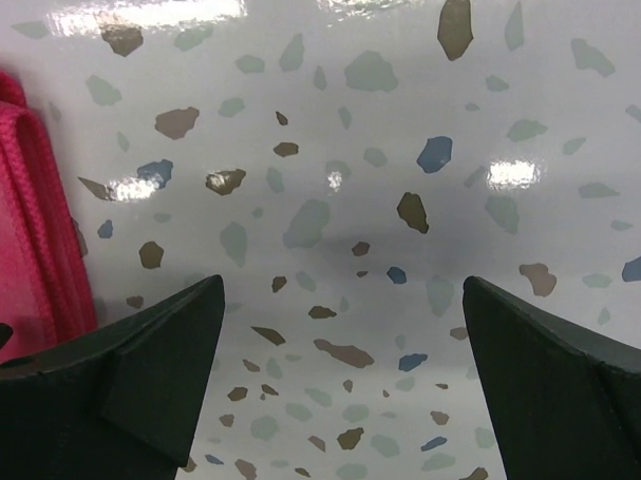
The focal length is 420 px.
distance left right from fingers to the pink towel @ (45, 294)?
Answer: 14.3 cm left
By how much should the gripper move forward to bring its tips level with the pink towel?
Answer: 2.3 cm
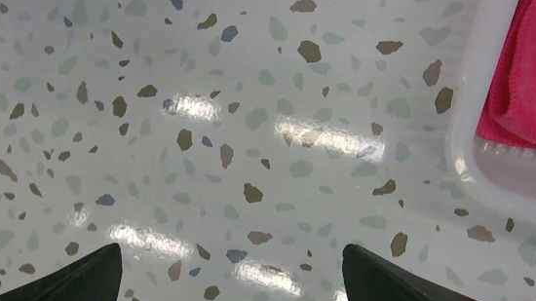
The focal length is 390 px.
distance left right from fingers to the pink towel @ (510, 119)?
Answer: 18.6 cm right
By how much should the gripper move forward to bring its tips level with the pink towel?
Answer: 12.6 cm
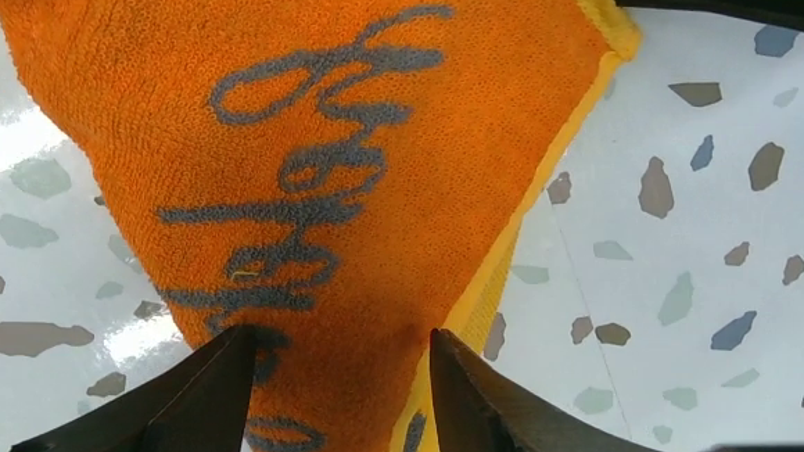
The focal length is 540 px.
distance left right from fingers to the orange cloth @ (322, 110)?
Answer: 0.3 cm left
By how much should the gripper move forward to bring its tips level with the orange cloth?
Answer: 3.4 cm
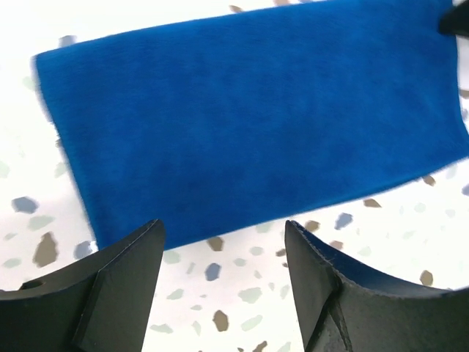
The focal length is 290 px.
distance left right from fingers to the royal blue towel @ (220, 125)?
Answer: 0.5 cm left
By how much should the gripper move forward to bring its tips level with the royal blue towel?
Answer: 8.7 cm
